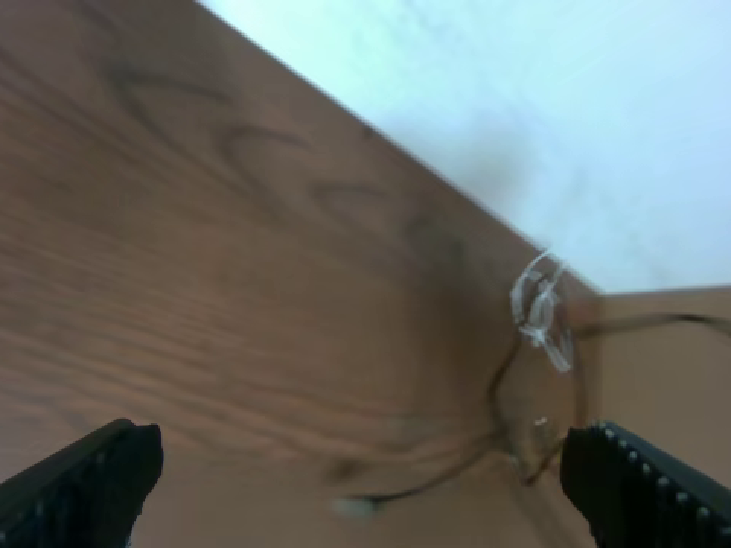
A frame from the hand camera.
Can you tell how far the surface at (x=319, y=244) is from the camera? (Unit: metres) about 0.482 metres
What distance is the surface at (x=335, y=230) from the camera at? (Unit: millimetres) about 498 millimetres
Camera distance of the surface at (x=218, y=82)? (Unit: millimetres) about 422 millimetres
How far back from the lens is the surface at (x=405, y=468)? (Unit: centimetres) about 53.2 centimetres
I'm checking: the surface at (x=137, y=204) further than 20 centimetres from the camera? yes
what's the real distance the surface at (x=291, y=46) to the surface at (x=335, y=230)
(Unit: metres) about 0.175 metres
